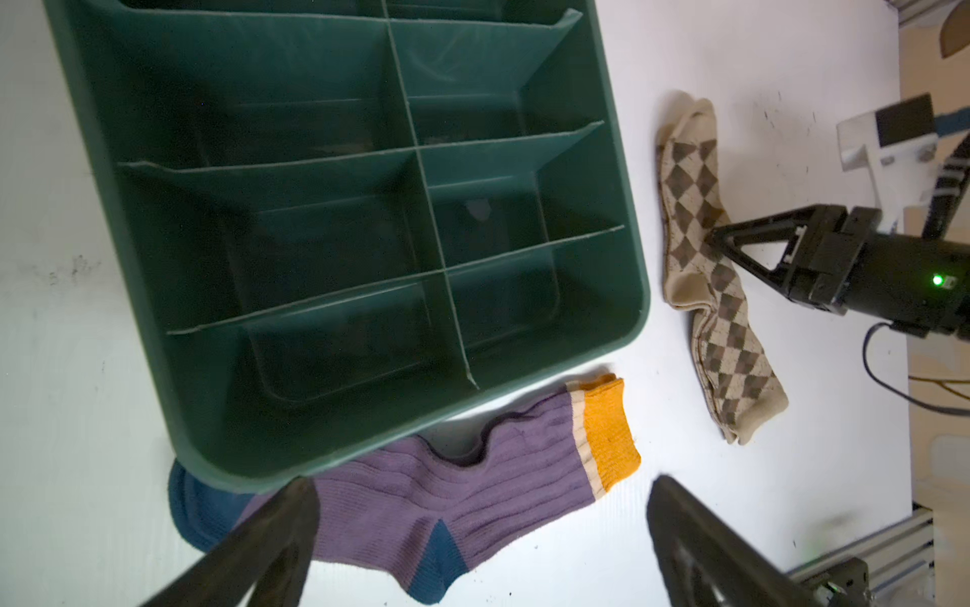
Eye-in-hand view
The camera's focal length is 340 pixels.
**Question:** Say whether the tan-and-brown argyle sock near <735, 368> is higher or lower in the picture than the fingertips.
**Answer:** higher

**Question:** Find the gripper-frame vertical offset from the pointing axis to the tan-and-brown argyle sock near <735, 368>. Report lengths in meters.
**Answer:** 0.126 down

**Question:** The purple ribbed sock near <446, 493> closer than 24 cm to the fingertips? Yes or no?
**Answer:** yes

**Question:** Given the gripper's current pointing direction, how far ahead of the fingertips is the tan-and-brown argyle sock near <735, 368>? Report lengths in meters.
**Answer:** 0.221

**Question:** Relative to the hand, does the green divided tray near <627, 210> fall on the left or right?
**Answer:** right

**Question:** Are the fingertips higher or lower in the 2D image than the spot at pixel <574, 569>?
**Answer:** higher

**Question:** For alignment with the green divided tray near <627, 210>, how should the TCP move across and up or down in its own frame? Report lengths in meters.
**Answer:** 0.088 right; 0.044 up

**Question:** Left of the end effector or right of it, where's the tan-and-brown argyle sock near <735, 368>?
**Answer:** right

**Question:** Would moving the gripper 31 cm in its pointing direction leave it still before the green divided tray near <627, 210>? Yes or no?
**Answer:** no

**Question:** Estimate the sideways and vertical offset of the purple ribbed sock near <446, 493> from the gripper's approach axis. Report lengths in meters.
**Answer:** 0.023 left; 0.115 down

